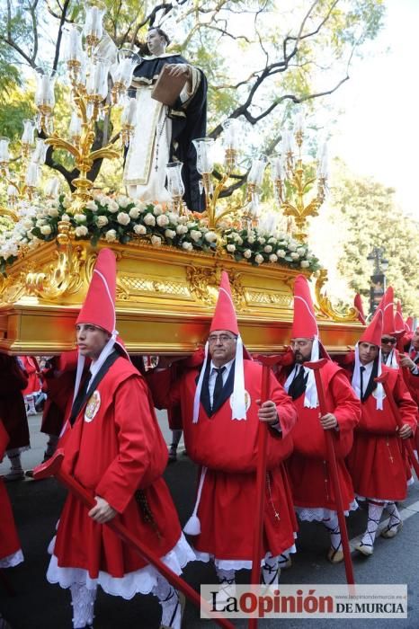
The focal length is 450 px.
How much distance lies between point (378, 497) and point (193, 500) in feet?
6.82

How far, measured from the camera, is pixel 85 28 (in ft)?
10.6

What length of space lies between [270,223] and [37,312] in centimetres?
321

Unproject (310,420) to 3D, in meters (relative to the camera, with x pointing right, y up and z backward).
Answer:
(0.81, -0.84, -3.58)

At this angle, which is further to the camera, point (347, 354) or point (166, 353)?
point (347, 354)

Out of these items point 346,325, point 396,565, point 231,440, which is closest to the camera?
point 231,440

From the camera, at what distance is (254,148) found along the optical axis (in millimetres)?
12383

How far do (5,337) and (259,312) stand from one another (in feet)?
7.08

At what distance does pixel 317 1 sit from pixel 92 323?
42.6ft

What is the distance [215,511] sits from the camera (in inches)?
118

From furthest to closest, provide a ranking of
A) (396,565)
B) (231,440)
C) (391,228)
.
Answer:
1. (391,228)
2. (396,565)
3. (231,440)

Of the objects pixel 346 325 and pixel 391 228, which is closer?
pixel 346 325

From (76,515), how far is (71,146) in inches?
96.2

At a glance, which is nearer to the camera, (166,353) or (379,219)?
(166,353)

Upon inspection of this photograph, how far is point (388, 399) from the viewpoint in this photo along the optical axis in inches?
157

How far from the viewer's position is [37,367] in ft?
25.4

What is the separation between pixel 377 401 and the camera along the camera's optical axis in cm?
412

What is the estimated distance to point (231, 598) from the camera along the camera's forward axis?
2996mm

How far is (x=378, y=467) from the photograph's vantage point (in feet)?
13.4

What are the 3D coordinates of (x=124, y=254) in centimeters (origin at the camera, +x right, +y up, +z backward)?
(-63, 45, -336)

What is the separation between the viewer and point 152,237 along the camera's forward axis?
339 centimetres

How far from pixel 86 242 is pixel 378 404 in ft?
9.58

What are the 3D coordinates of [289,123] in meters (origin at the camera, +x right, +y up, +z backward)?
(2.17, 5.14, -12.11)
